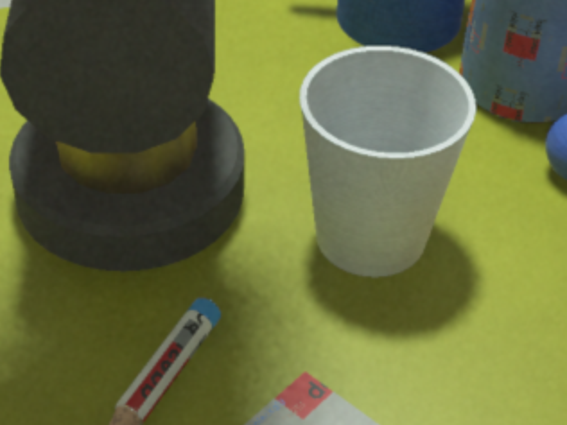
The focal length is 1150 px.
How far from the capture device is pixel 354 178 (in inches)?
22.20

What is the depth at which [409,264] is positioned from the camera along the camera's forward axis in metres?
0.628

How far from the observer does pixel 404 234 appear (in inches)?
23.53

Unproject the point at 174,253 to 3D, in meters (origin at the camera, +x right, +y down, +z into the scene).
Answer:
(-0.058, 0.022, 0.617)

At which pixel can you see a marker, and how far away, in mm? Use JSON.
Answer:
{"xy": [160, 372], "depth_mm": 555}

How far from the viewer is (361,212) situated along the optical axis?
58.2 cm

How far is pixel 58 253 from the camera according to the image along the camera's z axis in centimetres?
62.1

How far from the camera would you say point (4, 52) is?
1.727 ft

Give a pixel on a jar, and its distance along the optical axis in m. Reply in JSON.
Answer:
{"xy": [544, 2], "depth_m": 0.653}

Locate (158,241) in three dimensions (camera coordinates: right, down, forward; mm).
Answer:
(-66, 15, 605)

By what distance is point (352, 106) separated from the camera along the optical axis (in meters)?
0.624

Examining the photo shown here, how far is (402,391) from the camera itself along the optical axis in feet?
1.871
